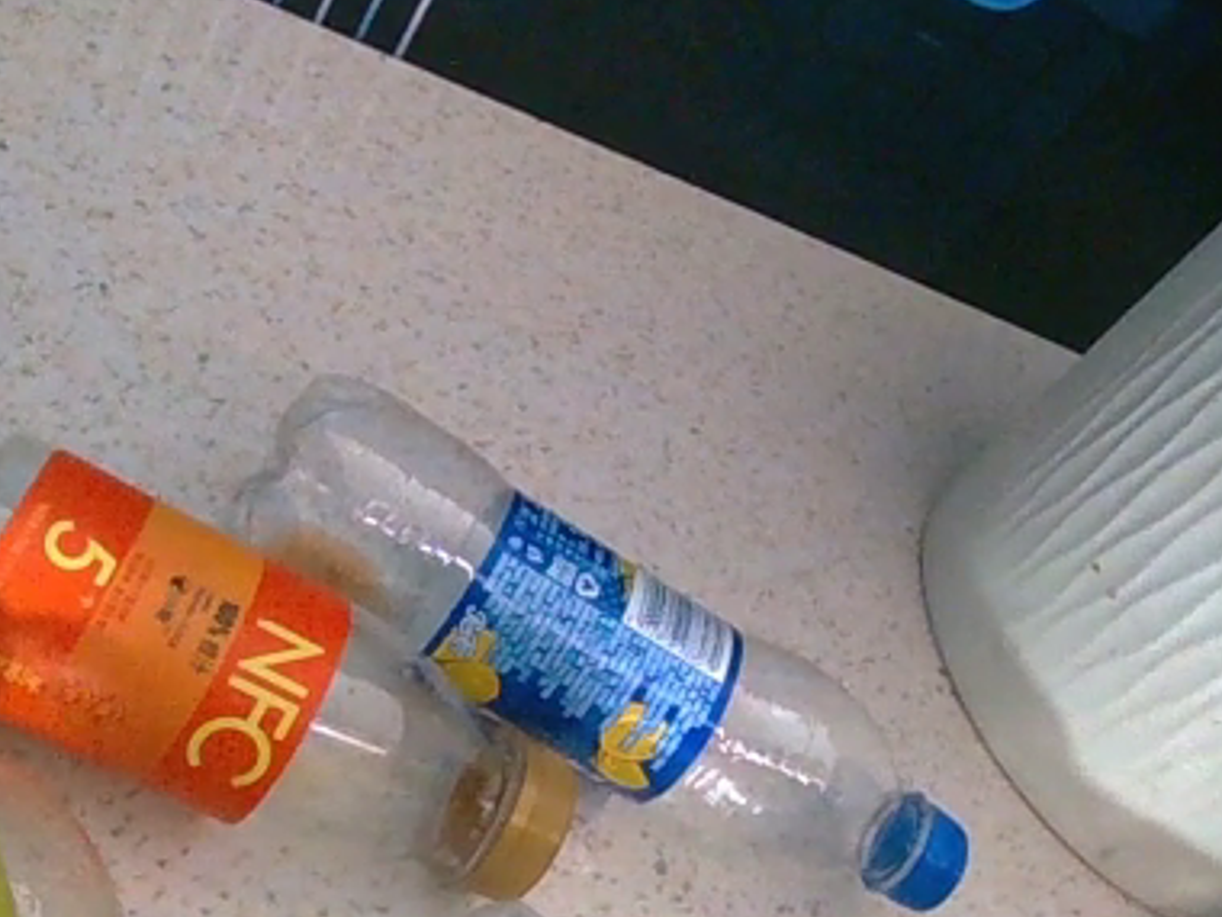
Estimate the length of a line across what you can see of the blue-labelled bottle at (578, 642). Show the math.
Actual size ≈ 22.8 cm
Edge pixels: (275, 448), (954, 884)
Size in pixels = √((954 − 275)² + (884 − 448)²) = 807 px
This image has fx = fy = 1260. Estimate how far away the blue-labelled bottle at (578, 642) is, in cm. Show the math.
Distance from the camera = focal length × actual size ÷ size in pixels = 1260 × 22.8 ÷ 807 = 35.6 cm
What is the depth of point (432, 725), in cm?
30.2
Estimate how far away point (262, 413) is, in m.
0.387
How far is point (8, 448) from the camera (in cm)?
26.8
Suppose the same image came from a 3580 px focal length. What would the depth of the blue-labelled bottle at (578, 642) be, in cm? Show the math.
Distance from the camera = focal length × actual size ÷ size in pixels = 3580 × 22.8 ÷ 807 = 101.1 cm
